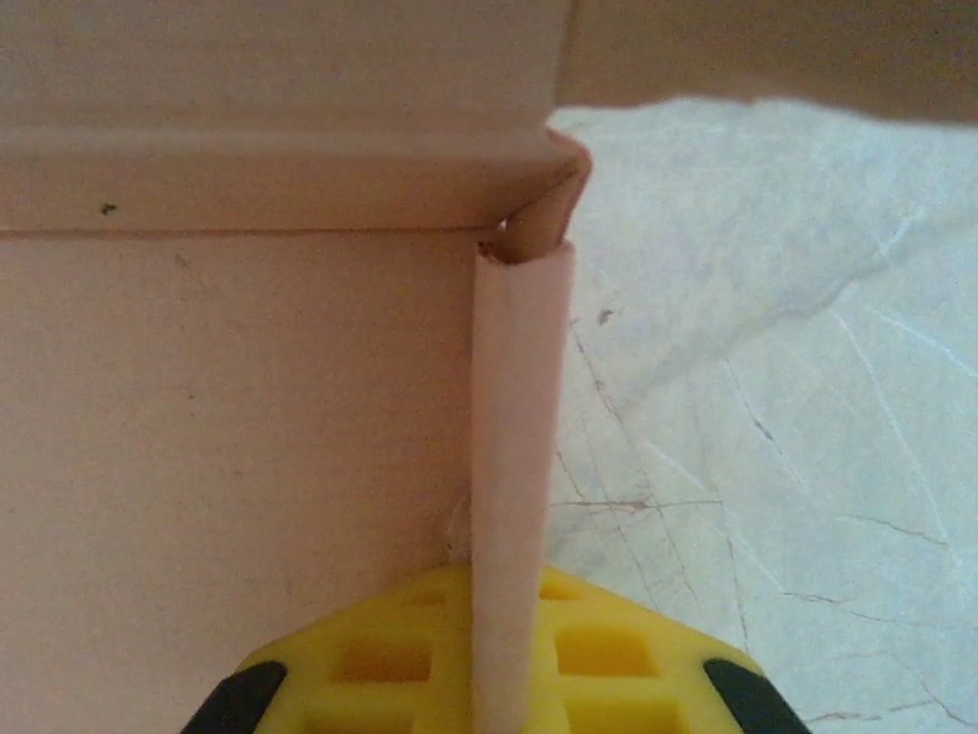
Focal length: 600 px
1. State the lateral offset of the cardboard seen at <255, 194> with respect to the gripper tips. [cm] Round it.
Left 3 cm.
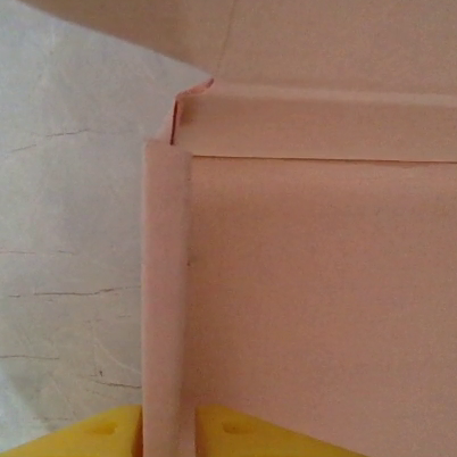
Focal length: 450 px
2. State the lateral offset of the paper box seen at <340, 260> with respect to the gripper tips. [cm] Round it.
Right 4 cm.
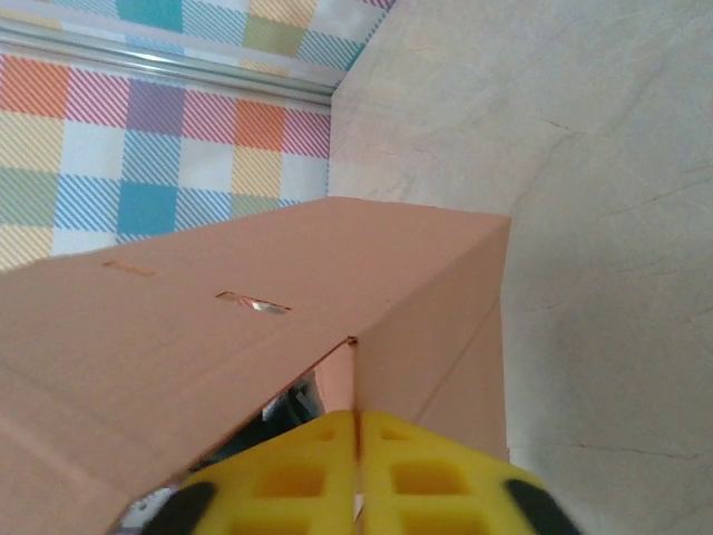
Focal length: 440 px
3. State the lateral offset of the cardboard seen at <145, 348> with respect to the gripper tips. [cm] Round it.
Left 4 cm.
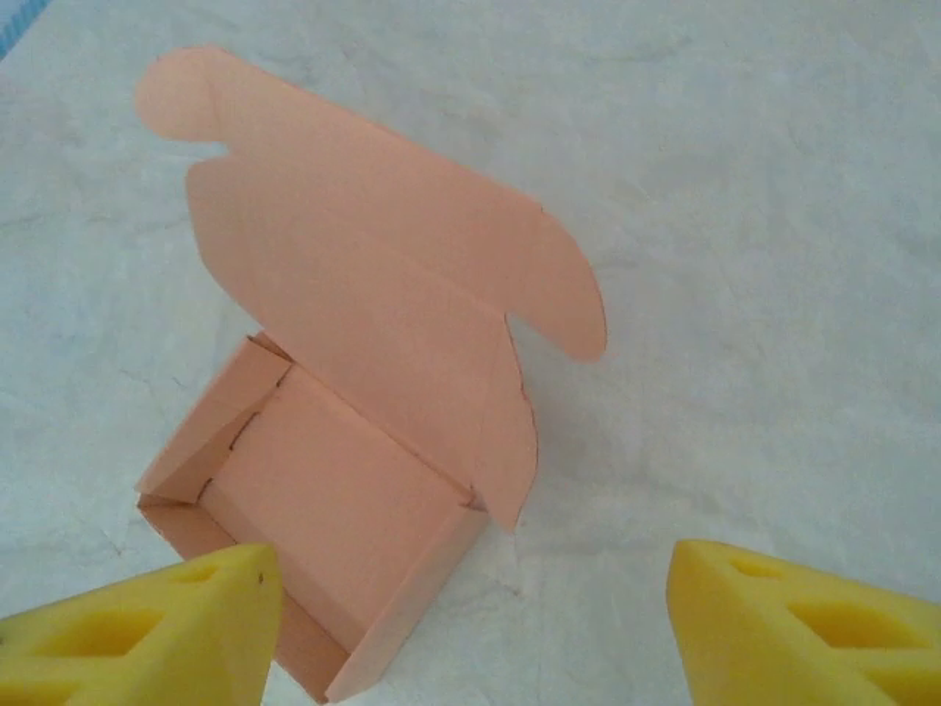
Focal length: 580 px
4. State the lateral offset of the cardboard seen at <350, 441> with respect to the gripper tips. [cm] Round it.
Left 6 cm.
